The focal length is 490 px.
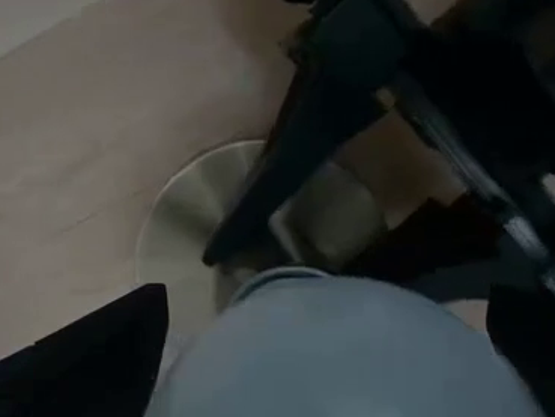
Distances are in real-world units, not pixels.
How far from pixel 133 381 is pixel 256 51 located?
0.467ft

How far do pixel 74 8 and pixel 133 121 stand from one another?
0.046 meters

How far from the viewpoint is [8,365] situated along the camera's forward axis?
68mm

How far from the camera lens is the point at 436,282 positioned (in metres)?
0.157

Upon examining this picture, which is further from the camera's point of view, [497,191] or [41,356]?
[497,191]

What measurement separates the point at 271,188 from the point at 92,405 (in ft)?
0.307

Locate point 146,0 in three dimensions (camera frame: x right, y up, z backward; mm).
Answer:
(-49, 78, -185)

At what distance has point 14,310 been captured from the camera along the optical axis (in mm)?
195

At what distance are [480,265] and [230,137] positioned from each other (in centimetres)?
10.5

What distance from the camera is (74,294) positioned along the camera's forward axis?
0.198 m

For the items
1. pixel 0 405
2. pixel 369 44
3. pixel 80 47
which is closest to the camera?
pixel 0 405

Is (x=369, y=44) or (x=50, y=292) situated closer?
(x=369, y=44)

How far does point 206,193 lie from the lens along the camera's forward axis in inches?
7.80

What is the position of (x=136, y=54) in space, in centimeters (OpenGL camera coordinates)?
(-5.4, 5.9, -18.7)

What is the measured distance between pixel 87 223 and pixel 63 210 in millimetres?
10

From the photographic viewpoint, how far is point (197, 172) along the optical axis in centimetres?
19.7

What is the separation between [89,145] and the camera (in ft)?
0.622

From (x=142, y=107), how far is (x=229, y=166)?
0.133 ft

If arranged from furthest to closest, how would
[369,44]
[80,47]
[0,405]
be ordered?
1. [80,47]
2. [369,44]
3. [0,405]

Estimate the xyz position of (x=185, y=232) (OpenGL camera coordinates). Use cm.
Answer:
(-3.7, -1.0, -19.9)

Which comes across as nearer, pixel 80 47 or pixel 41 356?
pixel 41 356

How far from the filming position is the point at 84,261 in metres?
0.196

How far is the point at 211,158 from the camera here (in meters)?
0.197
